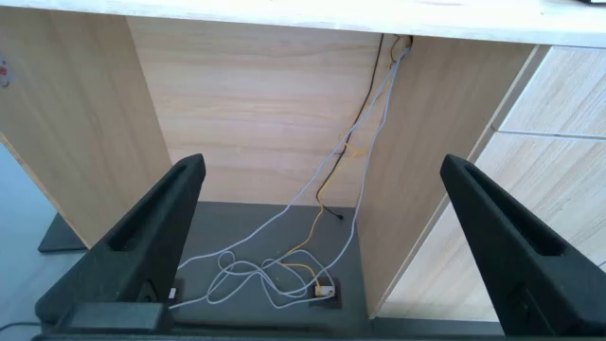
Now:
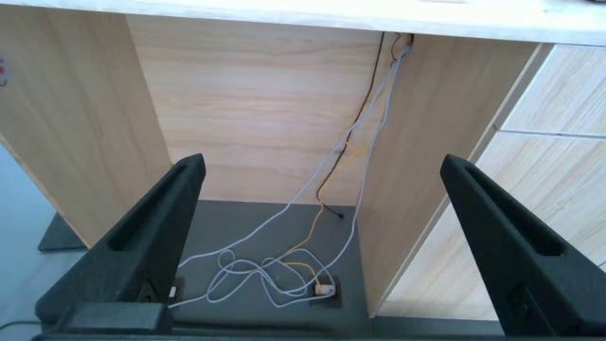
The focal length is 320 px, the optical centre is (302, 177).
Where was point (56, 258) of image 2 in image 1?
[56, 259]
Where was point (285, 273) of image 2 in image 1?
[285, 274]
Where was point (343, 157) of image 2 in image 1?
[342, 158]
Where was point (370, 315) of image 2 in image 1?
[370, 317]
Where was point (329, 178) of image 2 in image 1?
[329, 179]
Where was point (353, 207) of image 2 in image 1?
[353, 209]
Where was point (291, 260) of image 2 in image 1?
[290, 261]
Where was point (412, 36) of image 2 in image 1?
[411, 38]
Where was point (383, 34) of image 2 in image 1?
[382, 36]
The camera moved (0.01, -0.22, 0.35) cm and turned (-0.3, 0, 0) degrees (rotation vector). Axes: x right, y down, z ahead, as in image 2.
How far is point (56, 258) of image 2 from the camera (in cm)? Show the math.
In image 1: (56, 259)
Lens distortion: small
Without the rotation = (56, 259) rotated by (0.3, 0, 0) degrees = (56, 257)
Parallax in y = 257 - 258 = -1 px, too small to triangulate
Estimated depth: about 124.4 cm
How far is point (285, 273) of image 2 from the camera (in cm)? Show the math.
In image 1: (285, 274)
Lens distortion: small
Without the rotation = (285, 274) rotated by (0.3, 0, 0) degrees = (285, 272)
Parallax in y = 272 - 273 = -1 px, too small to triangulate
Estimated depth: about 116.2 cm
